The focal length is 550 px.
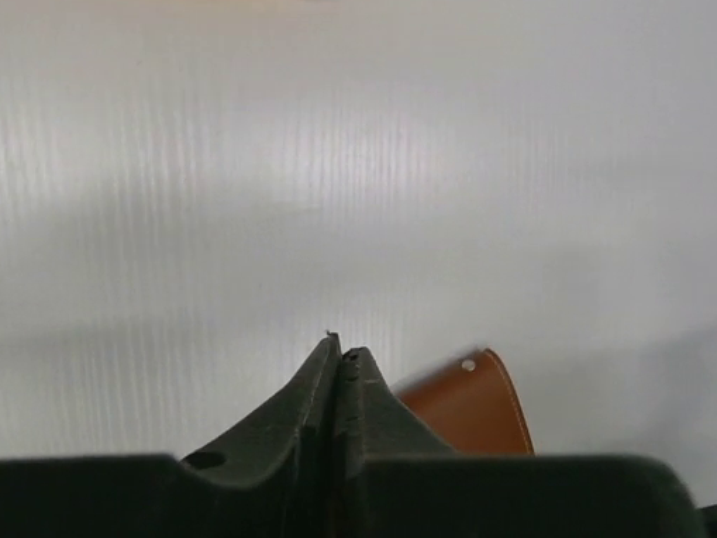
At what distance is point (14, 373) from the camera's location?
195mm

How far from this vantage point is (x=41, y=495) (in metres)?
0.03

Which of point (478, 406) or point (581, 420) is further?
point (581, 420)

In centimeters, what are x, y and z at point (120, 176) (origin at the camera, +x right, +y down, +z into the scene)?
(-8.6, -3.3, 20.2)

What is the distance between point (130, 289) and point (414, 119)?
0.456 ft

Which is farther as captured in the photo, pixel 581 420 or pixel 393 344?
pixel 581 420

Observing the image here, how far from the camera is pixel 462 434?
0.844 feet

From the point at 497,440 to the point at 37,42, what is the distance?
250mm

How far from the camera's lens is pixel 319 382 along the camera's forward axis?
4.22 inches

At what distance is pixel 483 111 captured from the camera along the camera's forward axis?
0.26 metres

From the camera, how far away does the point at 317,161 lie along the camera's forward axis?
23.1cm

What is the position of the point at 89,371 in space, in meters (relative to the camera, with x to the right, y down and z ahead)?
(-0.100, 0.038, 0.204)

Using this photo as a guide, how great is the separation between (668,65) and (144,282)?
298 mm

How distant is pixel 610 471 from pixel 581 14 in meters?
0.30

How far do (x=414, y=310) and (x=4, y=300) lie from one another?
0.537ft

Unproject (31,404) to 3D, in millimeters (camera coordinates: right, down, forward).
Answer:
(-118, 49, 198)

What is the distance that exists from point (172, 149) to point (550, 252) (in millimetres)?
191

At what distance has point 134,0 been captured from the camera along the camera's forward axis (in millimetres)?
198

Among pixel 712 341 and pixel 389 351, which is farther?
pixel 712 341

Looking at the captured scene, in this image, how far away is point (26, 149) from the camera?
0.19 meters

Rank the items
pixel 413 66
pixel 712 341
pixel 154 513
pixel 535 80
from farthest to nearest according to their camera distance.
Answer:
pixel 712 341 > pixel 535 80 > pixel 413 66 > pixel 154 513

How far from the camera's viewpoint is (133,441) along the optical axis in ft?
0.70

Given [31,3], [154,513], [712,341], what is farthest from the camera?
[712,341]
